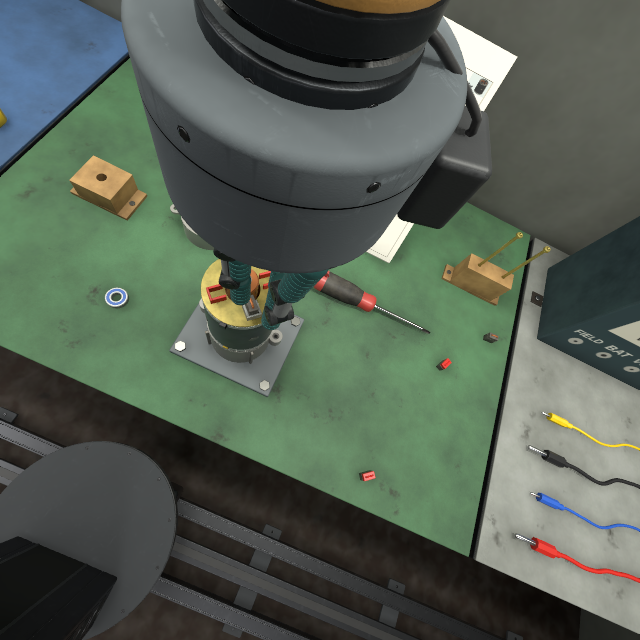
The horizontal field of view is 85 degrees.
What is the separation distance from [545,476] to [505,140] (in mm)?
526

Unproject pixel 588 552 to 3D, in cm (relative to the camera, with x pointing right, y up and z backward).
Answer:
(38.7, -33.5, -50.4)

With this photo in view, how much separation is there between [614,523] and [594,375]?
0.229m

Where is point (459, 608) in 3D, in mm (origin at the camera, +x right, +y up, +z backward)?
(484, -1000, -1214)

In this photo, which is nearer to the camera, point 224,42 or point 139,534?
point 224,42

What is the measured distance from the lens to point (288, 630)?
105.6 cm

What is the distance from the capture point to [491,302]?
610 millimetres

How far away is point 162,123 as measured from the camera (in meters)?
0.092

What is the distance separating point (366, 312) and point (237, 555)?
39.86 inches

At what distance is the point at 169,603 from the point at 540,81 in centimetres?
150.2

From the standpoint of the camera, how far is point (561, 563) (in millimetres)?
490

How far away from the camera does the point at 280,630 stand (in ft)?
3.449

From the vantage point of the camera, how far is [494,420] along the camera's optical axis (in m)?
0.541

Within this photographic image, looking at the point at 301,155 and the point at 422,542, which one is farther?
the point at 422,542

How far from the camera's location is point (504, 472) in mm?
516

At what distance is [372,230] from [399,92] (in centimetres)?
4.1

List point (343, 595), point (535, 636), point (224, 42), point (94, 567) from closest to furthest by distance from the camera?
point (224, 42) → point (94, 567) → point (343, 595) → point (535, 636)

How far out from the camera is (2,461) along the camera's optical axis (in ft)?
3.440

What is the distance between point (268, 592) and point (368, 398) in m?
0.960

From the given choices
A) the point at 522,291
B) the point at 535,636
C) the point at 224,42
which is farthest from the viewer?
the point at 535,636

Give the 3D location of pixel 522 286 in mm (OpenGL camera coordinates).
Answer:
(380, 63, -657)

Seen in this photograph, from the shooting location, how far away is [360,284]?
0.569 meters
